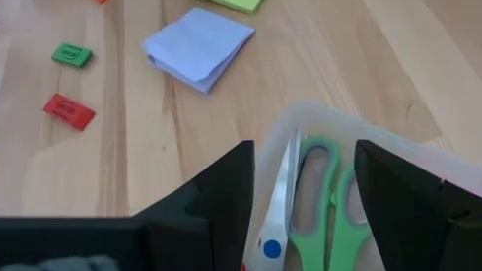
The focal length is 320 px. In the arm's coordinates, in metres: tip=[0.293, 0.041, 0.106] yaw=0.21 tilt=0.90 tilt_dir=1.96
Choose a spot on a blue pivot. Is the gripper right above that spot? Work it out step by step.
Blue pivot: pixel (272, 248)
Going straight down, the gripper lands at: (327, 209)
Offset right in the picture: about -0.034 m
Offset up in the picture: about -0.022 m
Picture right, in the arm's axes = (cos(yaw), sin(yaw)) = (cos(0.21), sin(0.21)) = (0.978, 0.208)
Picture up, in the arm's axes = (-sin(yaw), cos(yaw)) = (-0.208, 0.978)
Move = offset right * picture right + offset up * picture up = -0.034 * (0.978, 0.208) + (-0.022) * (-0.208, 0.978) = (-0.029, -0.029) m
Goal = tip + move = (0.293, 0.041) + (-0.029, -0.029) = (0.264, 0.012) m
Distance to move = sqrt((-0.029)^2 + (-0.029)^2) = 0.041 m
Lined up (within 0.02 m)? 0.041 >= 0.02, so no
